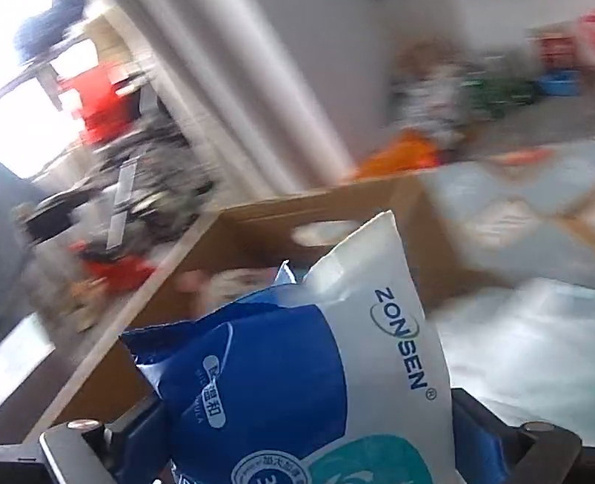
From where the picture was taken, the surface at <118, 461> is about 0.10 m away.
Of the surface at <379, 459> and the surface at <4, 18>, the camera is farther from the surface at <4, 18>.
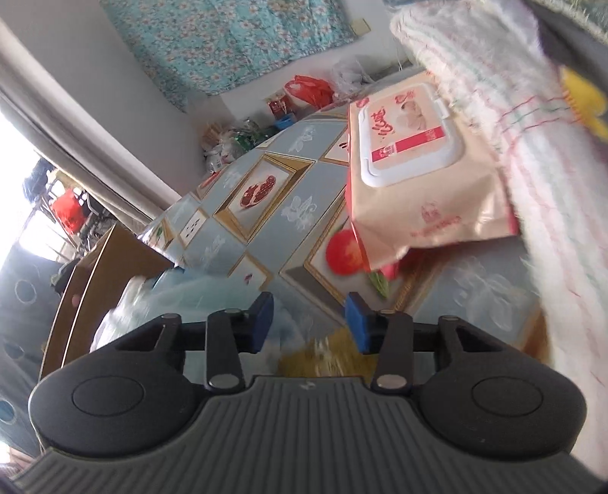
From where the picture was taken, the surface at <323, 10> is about 1.14 m away.
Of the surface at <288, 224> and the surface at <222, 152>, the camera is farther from the surface at <222, 152>.
